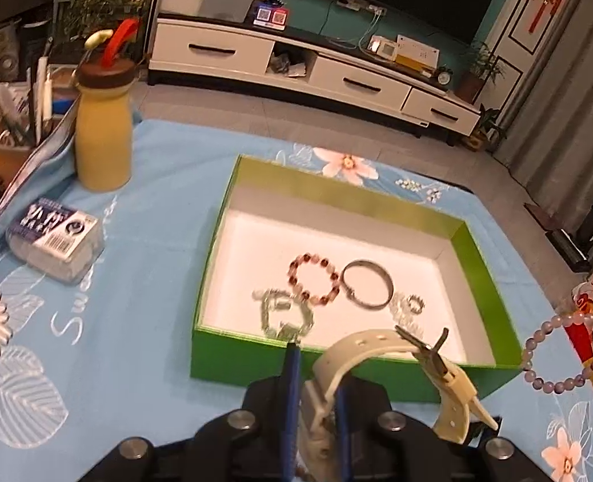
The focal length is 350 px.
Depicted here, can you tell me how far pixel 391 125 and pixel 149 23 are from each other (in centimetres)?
157.5

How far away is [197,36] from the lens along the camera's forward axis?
146.9 centimetres

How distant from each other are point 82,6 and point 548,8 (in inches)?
120.24

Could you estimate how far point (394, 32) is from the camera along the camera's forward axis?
1.89 m

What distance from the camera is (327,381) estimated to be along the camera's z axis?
101mm

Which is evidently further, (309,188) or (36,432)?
(309,188)

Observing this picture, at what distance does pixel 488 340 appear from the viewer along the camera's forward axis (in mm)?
305

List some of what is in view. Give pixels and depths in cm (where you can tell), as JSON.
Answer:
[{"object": "greenish chain", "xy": [284, 312]}, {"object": "blue floral cloth", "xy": [113, 357], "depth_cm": 23.3}, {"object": "tissue pack", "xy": [53, 237], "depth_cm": 25.3}, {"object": "yellow bottle", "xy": [103, 129], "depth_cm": 31.3}, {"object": "red bead bracelet", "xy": [314, 277]}, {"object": "green box", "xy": [224, 357], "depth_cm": 21.6}]

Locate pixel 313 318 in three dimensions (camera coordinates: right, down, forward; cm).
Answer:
(1.5, 7.1, 31.5)

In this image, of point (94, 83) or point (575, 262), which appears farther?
point (575, 262)

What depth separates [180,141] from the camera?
46.5 cm

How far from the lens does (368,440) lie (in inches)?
2.69

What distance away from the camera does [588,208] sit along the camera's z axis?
1725mm

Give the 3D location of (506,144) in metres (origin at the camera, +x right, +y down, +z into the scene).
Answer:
(1.725, -0.835, 2.465)

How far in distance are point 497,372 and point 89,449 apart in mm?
318

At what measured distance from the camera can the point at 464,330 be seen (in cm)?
34.6

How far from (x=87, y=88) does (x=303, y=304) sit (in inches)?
11.93

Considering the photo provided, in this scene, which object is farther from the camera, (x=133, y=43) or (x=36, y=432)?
(x=133, y=43)
